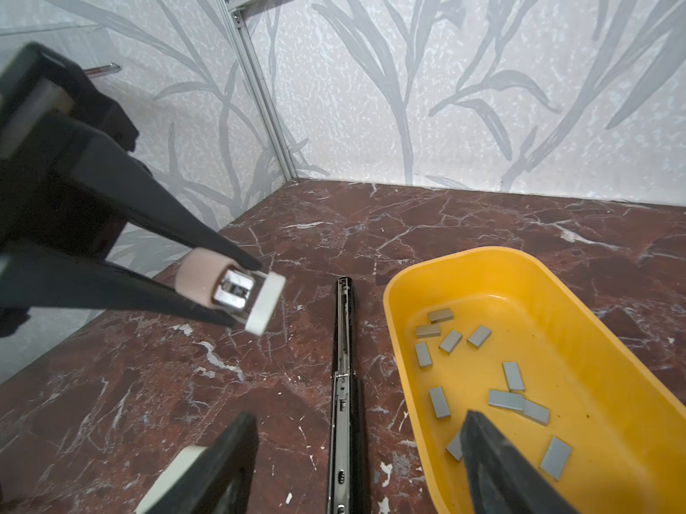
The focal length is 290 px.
viewer distance to point (535, 199): 47.5 centimetres
camera range to point (664, 475): 17.8 centimetres
point (69, 258) depth (from camera): 10.8 centimetres
camera-to-point (45, 130) distance: 10.5 centimetres
distance between point (537, 294) and point (532, 67): 34.7 centimetres
